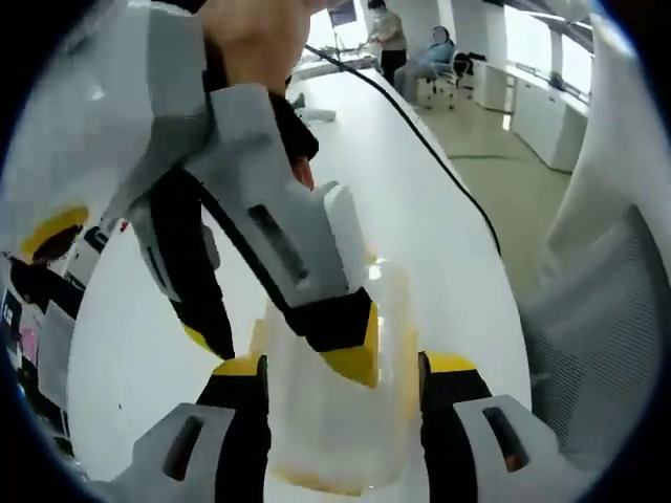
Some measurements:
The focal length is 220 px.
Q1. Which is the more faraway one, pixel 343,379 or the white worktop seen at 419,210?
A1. the white worktop seen at 419,210

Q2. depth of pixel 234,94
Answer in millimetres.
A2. about 42 mm

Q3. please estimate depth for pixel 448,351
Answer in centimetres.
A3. about 18.1 cm

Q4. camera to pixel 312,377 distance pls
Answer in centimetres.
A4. about 19.2 cm

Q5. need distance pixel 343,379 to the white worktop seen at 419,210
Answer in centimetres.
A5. about 23.4 cm

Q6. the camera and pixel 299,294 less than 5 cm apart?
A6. nope

